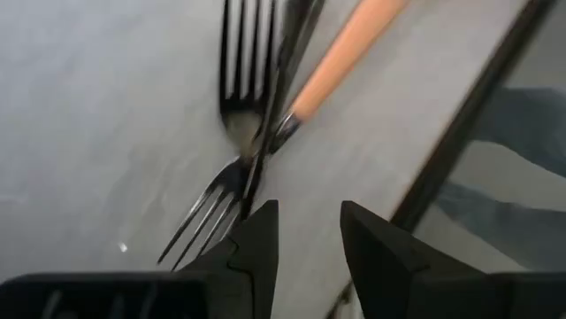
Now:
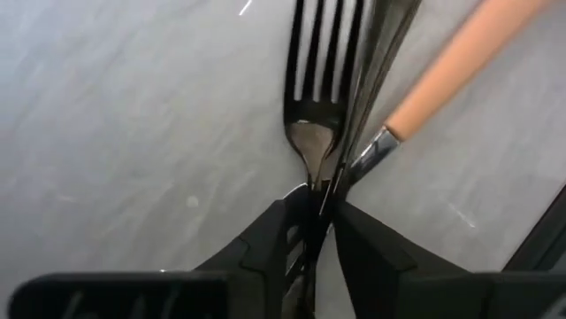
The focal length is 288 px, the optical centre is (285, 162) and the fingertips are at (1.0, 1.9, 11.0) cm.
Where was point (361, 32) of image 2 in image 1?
[275, 32]
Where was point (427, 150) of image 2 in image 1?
[326, 126]
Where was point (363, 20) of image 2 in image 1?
[277, 21]
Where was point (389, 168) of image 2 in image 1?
[298, 143]
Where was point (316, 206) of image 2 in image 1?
[246, 176]
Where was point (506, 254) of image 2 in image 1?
[394, 201]
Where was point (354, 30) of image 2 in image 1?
[270, 31]
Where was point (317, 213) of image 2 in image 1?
[245, 181]
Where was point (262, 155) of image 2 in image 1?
[201, 139]
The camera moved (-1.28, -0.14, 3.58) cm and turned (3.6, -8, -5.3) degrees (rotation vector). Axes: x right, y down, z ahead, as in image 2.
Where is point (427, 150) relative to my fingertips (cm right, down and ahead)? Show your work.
Same point in image 1: (326, 126)
Lens distortion: small
Corrected for the turn = (326, 126) rotated by (-3.6, 8, 5.3) degrees = (370, 149)
Disparity in x = 370 - 427 = -57 px
Pixels from centre = 370 - 285 = 85 px
Depth = (focal length · move right - pixels from centre · move ahead) / disparity = (288 · (-1.28) - 85 · 3.58) / (-57) = (-368.64 - 304.3) / (-57) = -672.94 / (-57) = 11.8 cm
Right of the camera = (x - centre x) · depth / focal length = (427 - 285) · 11.8 / 288 = 5.8 cm
Down from the camera = (y - centre y) · depth / focal length = (150 - 162) · 11.8 / 288 = -0.5 cm
From the fingertips = (right, down, depth) - fingertips = (5.8, -0.5, 11.8) - (1.0, 1.9, 11.0) = (4.8, -2.4, 0.8) cm
Would closing now pinch that exact spot? no
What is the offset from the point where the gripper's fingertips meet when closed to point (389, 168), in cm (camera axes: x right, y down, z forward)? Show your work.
Same point in image 1: (298, 143)
Lens distortion: small
Corrected for the turn = (298, 143) rotated by (-3.6, 8, 5.3) degrees = (340, 164)
Disparity in x = 340 - 389 = -49 px
Pixels from centre = 340 - 285 = 55 px
Depth = (focal length · move right - pixels from centre · move ahead) / disparity = (288 · (-1.28) - 55 · 3.58) / (-49) = (-368.64 - 196.9) / (-49) = -565.54 / (-49) = 11.5 cm
Right of the camera = (x - centre x) · depth / focal length = (389 - 285) · 11.5 / 288 = 4.2 cm
Down from the camera = (y - centre y) · depth / focal length = (168 - 162) · 11.5 / 288 = 0.2 cm
From the fingertips = (right, down, depth) - fingertips = (4.2, 0.2, 11.5) - (1.0, 1.9, 11.0) = (3.2, -1.7, 0.5) cm
Would closing now pinch that exact spot? maybe
